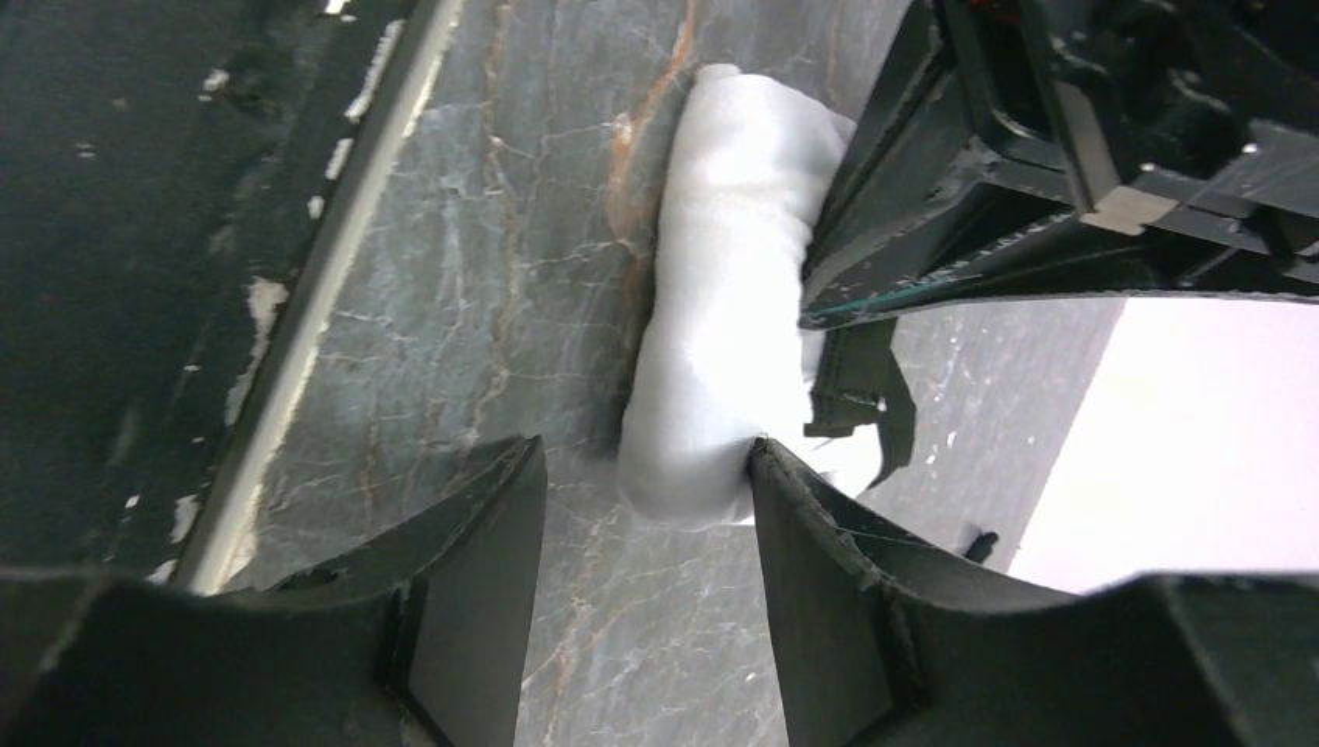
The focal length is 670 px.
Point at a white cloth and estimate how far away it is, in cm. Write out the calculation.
Pixel: (730, 358)
Opposite edges: (737, 522), (812, 100)
Size in pixels = sqrt((812 - 737)^2 + (522 - 100)^2) = 429 px
Actual size: about 10.2 cm
Distance = focal length * actual size / size in pixels = 670 * 10.2 / 429 = 15.9 cm
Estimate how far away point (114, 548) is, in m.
0.100
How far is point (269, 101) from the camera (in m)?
0.096
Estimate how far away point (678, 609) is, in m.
0.225
